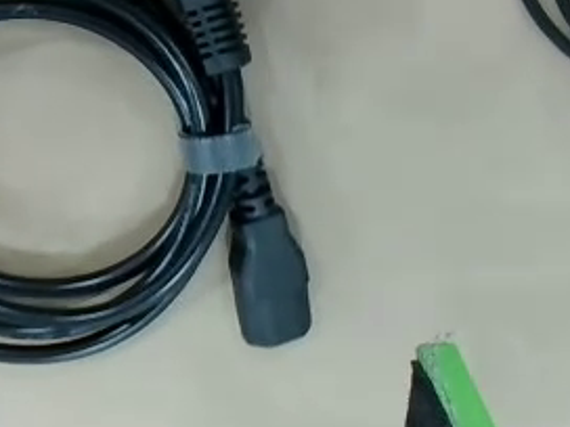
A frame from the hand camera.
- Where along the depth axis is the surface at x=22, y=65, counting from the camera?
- Roughly 0.209 m
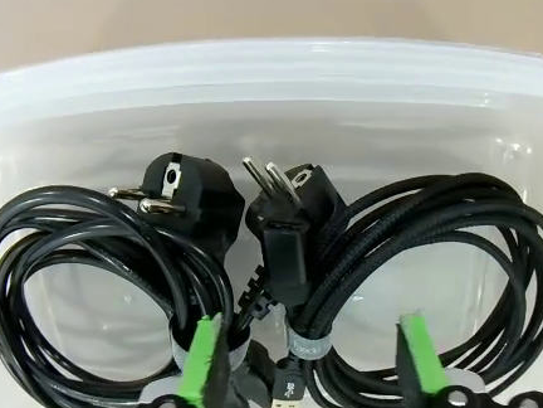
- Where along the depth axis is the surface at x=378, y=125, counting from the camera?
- Roughly 0.186 m
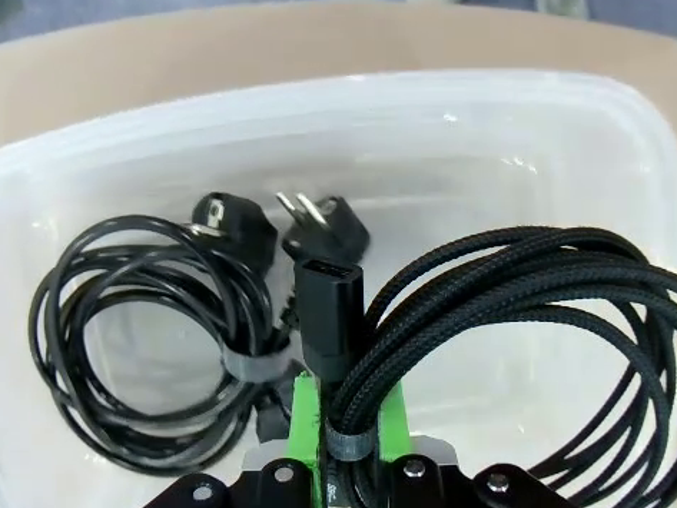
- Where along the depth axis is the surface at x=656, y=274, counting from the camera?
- Roughly 0.114 m
